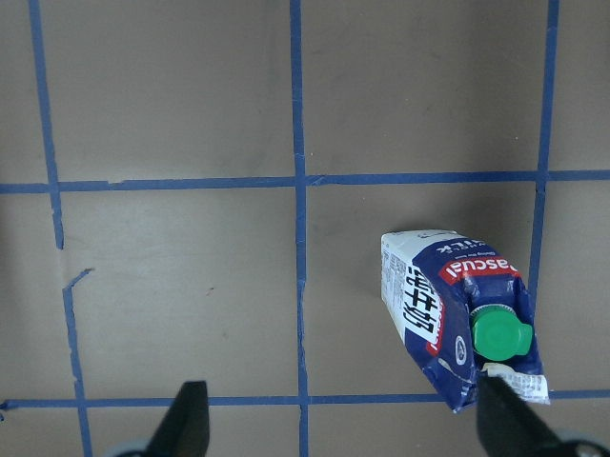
- In your own frame, how far and which ways do you need to move to touch the red label (centimeters)?
- 10 centimetres to the right, 2 centimetres up, 13 centimetres forward
- How far forward is the green cap, measured from the fingertips along where the gripper points (centimeters)?
- 10 centimetres
- right shift needed to reach the milk?
- yes
- how much do we shift the wrist sideways to center the fingers on the green cap
(in centimeters)
- 10 centimetres to the right
- What's the range from the camera to the milk (centimeters)?
- 28 centimetres
